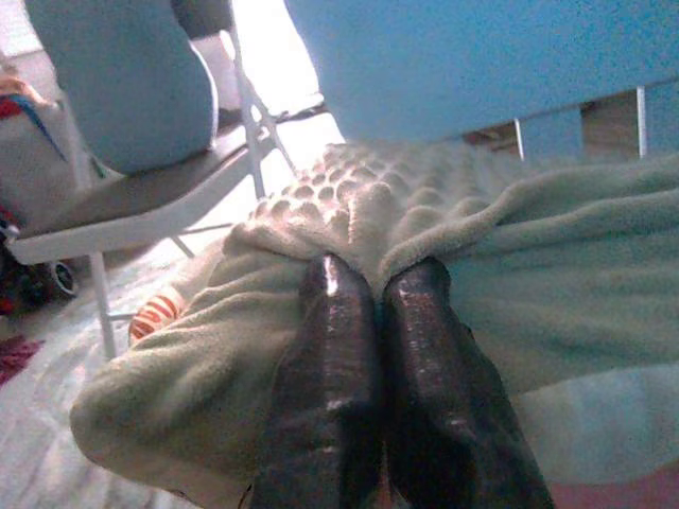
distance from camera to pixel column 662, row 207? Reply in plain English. Somewhere near 99 millimetres.
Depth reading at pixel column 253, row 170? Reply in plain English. It's roughly 708 millimetres from the lens.
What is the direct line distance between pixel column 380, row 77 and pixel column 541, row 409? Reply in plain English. I'd say 301 millimetres.
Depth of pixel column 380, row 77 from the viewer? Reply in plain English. Depth: 332 millimetres.
